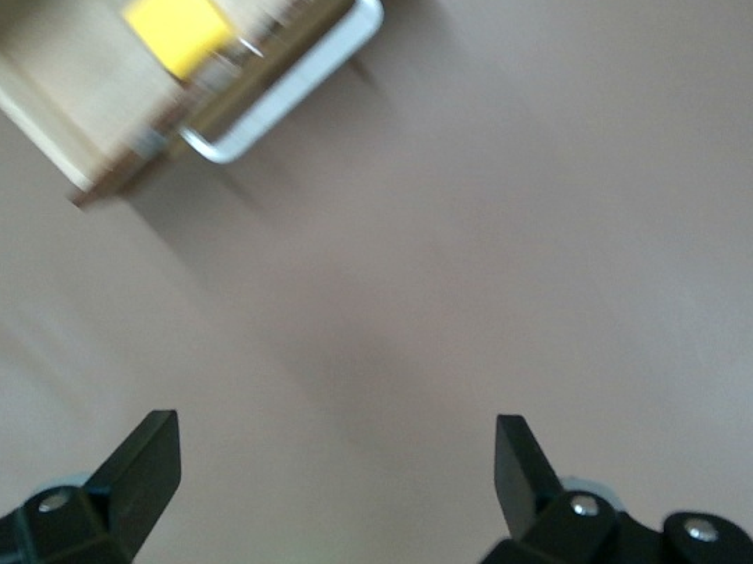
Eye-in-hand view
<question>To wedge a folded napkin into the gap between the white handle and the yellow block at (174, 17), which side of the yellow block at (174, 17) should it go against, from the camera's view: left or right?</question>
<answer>right</answer>
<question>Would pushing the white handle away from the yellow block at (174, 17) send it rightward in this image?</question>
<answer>yes</answer>
